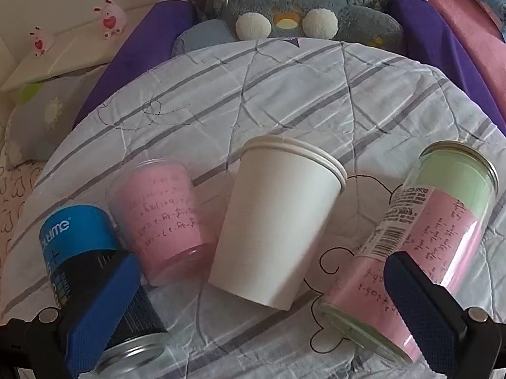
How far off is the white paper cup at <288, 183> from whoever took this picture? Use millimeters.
Approx. 163 mm
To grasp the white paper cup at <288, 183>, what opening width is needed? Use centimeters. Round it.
Approx. 6 cm
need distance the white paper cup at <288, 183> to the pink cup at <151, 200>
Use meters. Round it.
Approx. 0.08 m
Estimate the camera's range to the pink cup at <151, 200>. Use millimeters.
Approx. 173 mm
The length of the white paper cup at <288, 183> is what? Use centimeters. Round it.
Approx. 9 cm
